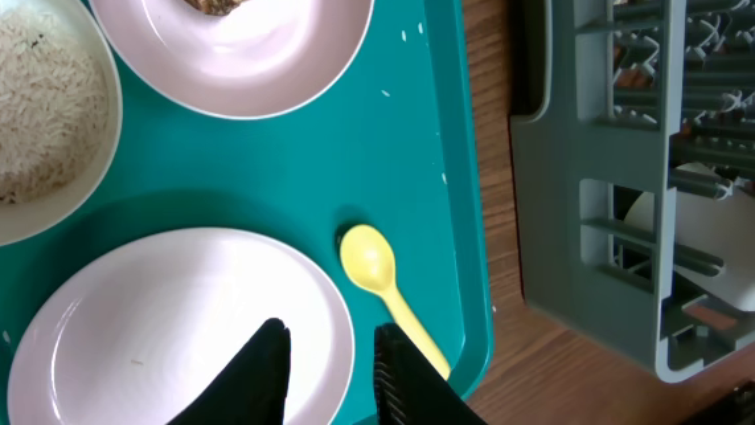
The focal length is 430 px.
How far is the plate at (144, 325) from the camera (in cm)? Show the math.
Actual span ≈ 17.1 cm
Edge pixels: (29, 326), (351, 326)
Span in the image = 351 − 29 = 322 px
Distance = focal length × actual span / span in the image = 430 × 17.1 / 322 = 22.8 cm
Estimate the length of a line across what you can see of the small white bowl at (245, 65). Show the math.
Actual span ≈ 10.9 cm
Edge pixels: (106, 33), (365, 33)
Span in the image = 365 − 106 = 259 px
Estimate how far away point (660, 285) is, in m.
0.23
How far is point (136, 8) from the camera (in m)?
0.19
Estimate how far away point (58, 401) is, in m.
0.23
